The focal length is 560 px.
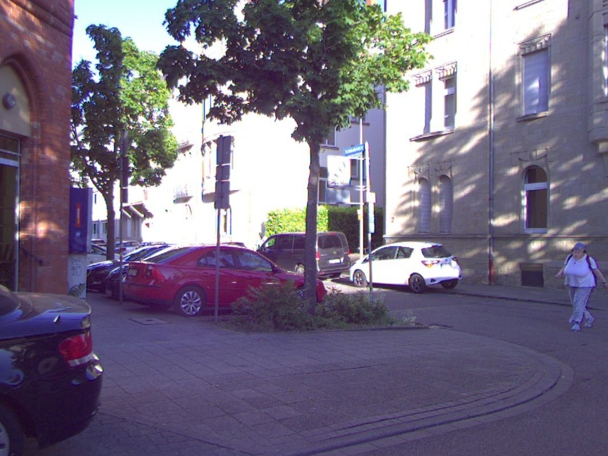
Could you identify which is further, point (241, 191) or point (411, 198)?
point (241, 191)

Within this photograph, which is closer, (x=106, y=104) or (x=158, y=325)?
(x=158, y=325)

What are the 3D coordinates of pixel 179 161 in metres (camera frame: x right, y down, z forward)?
(-9.05, -4.67, 39.99)

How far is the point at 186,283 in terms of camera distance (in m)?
10.9

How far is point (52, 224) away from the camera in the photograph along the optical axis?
26.8ft

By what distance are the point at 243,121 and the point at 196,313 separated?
23.4m

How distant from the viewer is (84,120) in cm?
2005

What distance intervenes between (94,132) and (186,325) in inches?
539

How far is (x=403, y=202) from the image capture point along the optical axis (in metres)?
22.9

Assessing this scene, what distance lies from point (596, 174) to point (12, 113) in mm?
15804

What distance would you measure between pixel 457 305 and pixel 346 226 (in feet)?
60.1

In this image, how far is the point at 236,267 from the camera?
37.8ft

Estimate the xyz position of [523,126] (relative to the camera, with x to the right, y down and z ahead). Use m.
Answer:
(6.94, -3.13, 19.09)

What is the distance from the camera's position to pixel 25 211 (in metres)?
7.82

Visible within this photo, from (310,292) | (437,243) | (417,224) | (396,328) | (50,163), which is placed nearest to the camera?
(50,163)

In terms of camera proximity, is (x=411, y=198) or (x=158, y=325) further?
(x=411, y=198)

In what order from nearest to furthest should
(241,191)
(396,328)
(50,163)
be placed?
(50,163)
(396,328)
(241,191)

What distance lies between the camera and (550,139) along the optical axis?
18.4 metres

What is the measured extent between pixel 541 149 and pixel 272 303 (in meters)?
12.5

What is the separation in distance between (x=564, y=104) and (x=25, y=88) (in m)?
15.8

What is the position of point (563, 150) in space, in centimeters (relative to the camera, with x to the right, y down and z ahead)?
(772, -222, 1806)

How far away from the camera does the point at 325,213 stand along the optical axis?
31.5 meters

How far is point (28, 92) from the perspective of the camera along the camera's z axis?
7.81 metres
